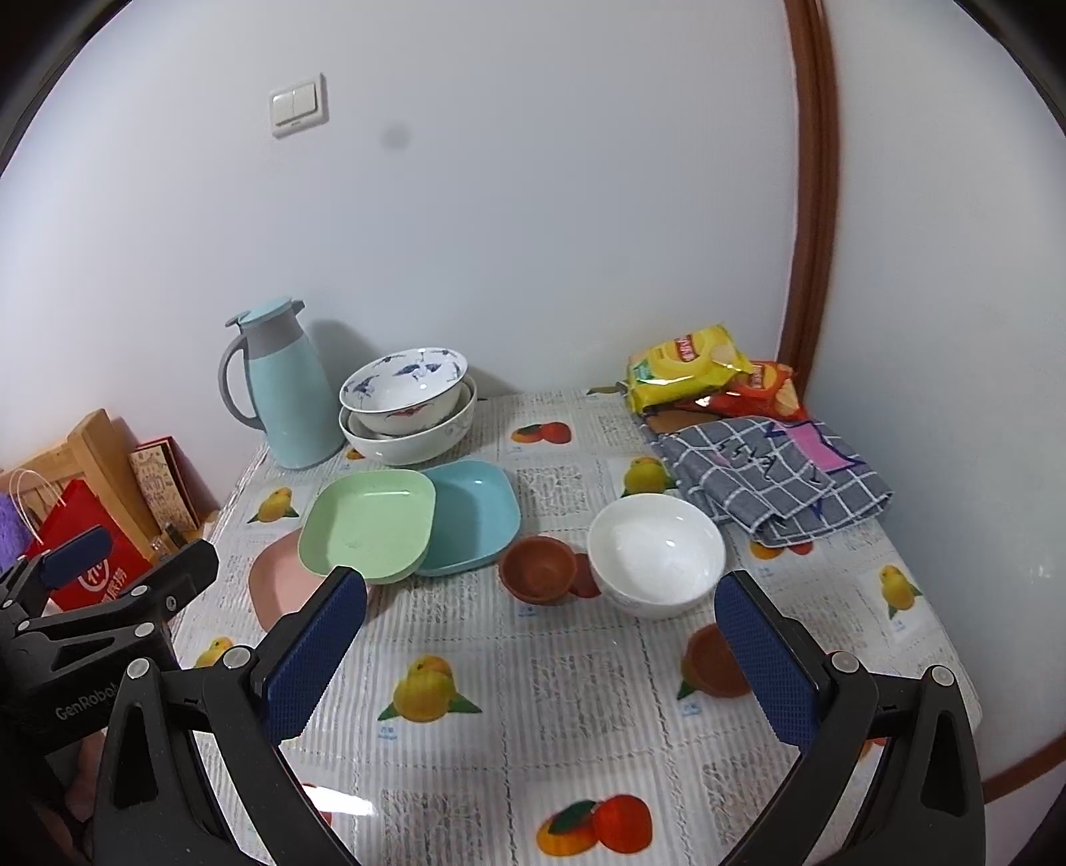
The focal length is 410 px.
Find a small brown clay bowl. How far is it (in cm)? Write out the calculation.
Position in the image: (538, 569)
Edge pixels: (505, 553), (570, 585)
Size in pixels = sqrt((570 - 505)**2 + (585 - 553)**2) = 72 px
Physical size ~ 6.8 cm
Depth = focal length * physical size / size in pixels = 410 * 6.8 / 72 = 38.7 cm
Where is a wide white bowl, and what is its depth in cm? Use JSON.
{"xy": [405, 392], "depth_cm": 59.5}
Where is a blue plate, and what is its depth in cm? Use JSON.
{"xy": [475, 515], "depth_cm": 44.6}
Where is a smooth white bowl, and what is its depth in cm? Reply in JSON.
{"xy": [657, 554], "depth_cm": 38.6}
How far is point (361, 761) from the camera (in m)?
0.24
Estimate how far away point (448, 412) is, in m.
0.53
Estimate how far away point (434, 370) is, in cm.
59.5
